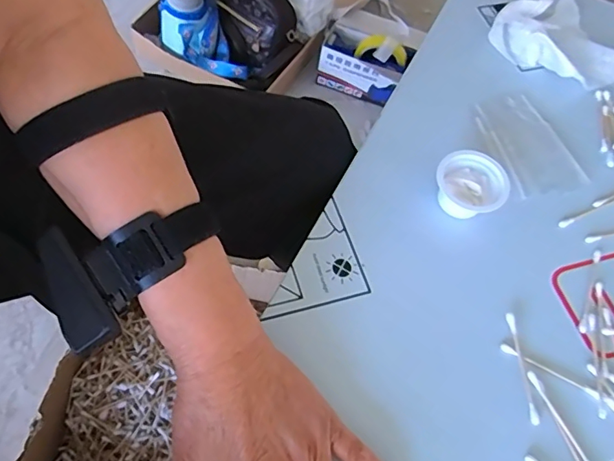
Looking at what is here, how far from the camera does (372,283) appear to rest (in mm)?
361

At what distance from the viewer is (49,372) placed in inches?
28.44

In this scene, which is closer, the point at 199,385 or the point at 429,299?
the point at 199,385

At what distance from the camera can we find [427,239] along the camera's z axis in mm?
386

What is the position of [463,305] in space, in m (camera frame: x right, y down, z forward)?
(0.113, 0.055, 0.362)

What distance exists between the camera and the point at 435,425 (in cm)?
32.0

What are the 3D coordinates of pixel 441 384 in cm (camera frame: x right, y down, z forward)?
(8.9, 10.3, 33.2)

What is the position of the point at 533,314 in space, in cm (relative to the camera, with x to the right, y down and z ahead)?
(16.5, 6.2, 36.6)

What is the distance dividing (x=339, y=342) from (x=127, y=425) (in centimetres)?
41.9

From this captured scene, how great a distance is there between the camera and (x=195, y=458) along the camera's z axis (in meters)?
0.266

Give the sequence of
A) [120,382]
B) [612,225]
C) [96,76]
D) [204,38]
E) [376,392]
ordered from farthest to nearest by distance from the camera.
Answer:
[204,38] → [120,382] → [612,225] → [376,392] → [96,76]

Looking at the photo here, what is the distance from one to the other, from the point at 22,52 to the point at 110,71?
42 mm

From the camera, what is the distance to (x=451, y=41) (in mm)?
503

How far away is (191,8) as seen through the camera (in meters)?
0.898

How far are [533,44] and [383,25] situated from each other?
2.087 ft

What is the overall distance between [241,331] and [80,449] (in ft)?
1.577

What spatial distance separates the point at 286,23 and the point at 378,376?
31.09 inches

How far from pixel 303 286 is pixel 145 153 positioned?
150 millimetres

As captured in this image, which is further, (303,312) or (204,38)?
(204,38)

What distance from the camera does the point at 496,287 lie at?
370 mm

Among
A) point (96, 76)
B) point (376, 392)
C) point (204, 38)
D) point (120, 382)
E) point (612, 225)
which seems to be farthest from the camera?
point (204, 38)

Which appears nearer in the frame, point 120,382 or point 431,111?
point 431,111

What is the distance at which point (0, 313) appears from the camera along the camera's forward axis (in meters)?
0.748
